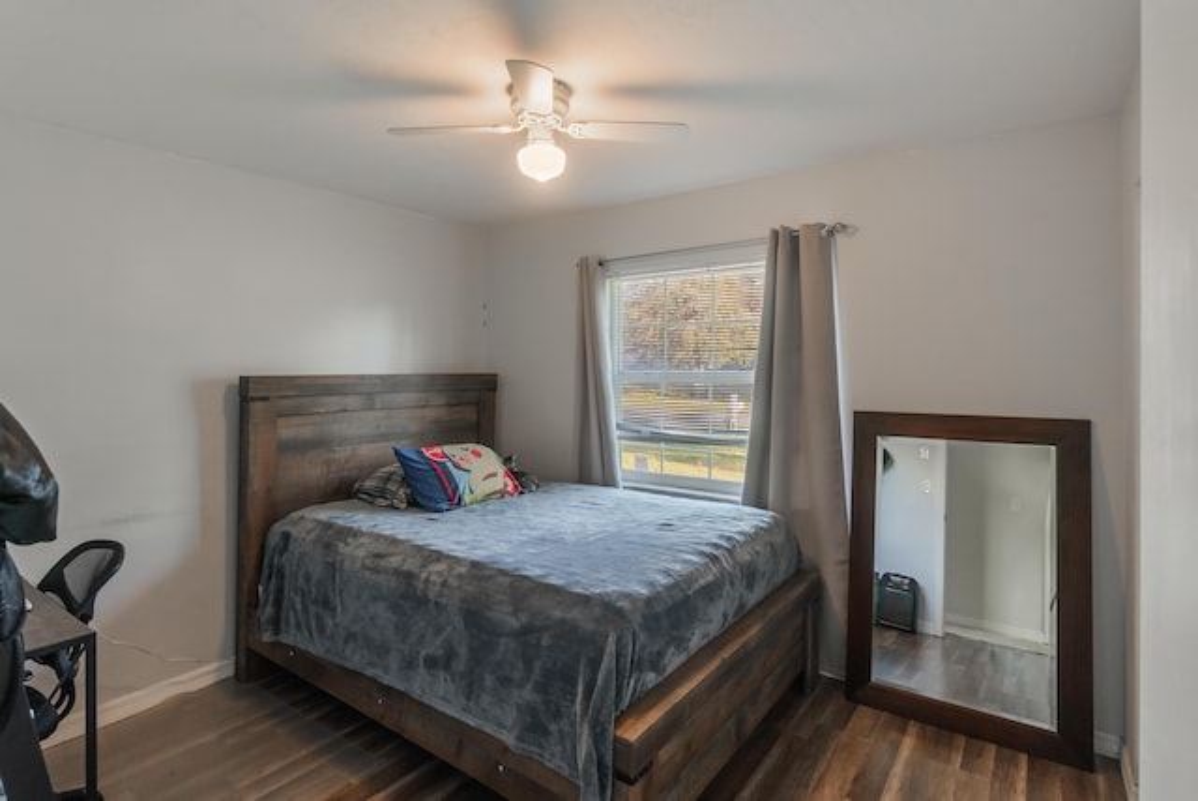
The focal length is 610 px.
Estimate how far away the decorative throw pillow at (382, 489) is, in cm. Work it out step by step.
Endpoints: (353, 491), (410, 491)
Actual size ≈ 28.4 cm
Apparent size = 410 − 353 = 57 px
Depth = focal length × actual size ÷ apparent size = 610 × 28.4 ÷ 57 = 303.9 cm
